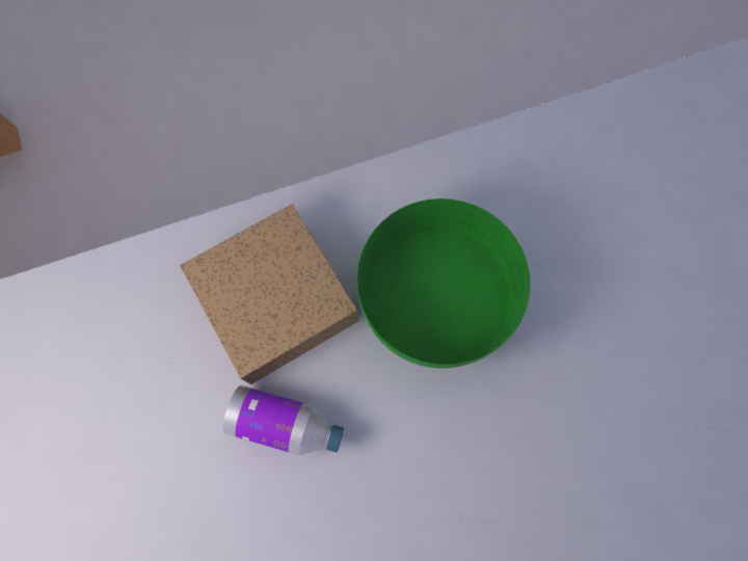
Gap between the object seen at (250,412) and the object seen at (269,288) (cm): 0.5
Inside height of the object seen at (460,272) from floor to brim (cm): 7.6
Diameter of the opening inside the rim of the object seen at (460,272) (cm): 20.3
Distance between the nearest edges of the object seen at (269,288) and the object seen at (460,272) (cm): 0.5
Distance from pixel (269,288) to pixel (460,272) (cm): 24.9
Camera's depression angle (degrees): 74
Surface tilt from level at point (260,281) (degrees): 0
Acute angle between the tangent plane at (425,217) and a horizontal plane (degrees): 81
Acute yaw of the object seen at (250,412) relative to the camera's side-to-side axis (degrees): 15
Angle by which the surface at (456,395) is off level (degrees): 0
